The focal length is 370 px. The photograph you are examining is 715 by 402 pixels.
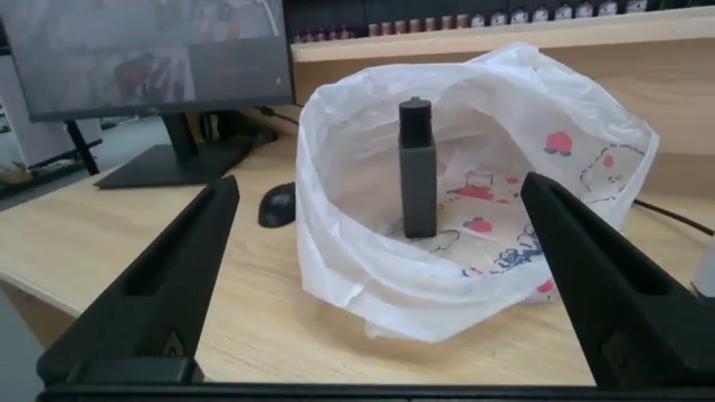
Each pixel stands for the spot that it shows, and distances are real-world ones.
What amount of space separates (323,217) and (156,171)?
0.477 meters

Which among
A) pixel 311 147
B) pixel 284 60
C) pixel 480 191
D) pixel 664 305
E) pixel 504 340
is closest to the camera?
pixel 664 305

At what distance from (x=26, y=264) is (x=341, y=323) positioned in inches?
16.89

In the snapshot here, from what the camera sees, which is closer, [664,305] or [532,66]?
[664,305]

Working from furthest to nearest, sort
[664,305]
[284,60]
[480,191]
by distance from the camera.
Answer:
[284,60] > [480,191] > [664,305]

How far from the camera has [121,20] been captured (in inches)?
23.51

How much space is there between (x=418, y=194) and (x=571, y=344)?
180 mm

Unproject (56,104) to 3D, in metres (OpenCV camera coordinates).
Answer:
(-0.530, -0.177, 0.647)

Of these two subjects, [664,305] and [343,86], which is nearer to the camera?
[664,305]

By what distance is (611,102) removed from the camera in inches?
13.55

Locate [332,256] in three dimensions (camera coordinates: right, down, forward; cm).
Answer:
(-1.8, 4.4, 30.1)

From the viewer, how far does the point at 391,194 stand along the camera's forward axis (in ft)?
1.563

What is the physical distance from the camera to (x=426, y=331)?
26.4 centimetres

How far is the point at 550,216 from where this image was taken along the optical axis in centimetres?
10.8

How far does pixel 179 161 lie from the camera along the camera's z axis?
674 mm

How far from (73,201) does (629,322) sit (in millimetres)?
771

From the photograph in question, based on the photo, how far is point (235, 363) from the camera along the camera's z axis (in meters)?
0.285

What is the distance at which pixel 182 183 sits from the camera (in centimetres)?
60.3

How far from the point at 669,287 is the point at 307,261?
0.257 m

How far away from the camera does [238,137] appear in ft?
2.462

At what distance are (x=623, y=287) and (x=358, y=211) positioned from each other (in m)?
0.374

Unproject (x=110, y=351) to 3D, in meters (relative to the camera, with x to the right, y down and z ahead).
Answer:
(-0.042, 0.026, 0.063)

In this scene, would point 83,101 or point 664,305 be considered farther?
point 83,101
